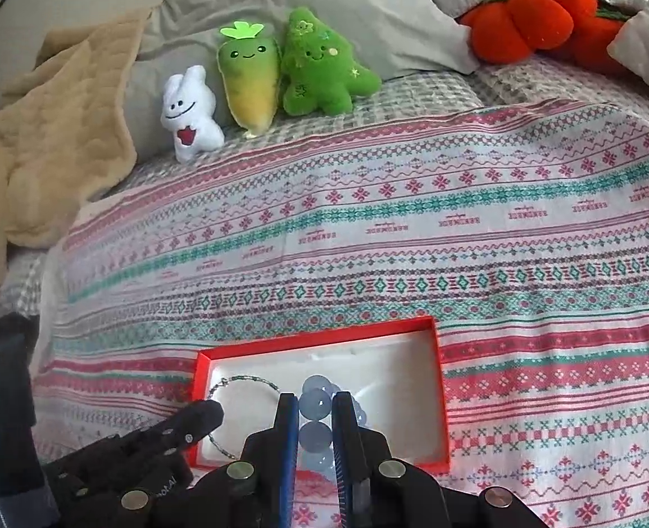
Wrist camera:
<question>Is the surface at (466, 353) located more distant from the camera compared to the surface at (214, 333)?</question>
<answer>no</answer>
<question>What's the distance from my viewpoint to the surface at (262, 468) (cm)?</question>
<answer>The picture puts the surface at (262, 468) at a depth of 8cm.</answer>
<question>Depth reading at the surface at (490, 95) (cm)?</question>
<answer>From where the picture was taken, the surface at (490, 95) is about 52cm away.</answer>
<question>What distance is the surface at (318, 252) from the camera at (cm)?</question>
<answer>Along the camera's viewing axis, the surface at (318, 252) is 34cm out.</answer>
<question>Check: the surface at (294, 421) nearer than 14cm to camera?</question>
<answer>yes</answer>
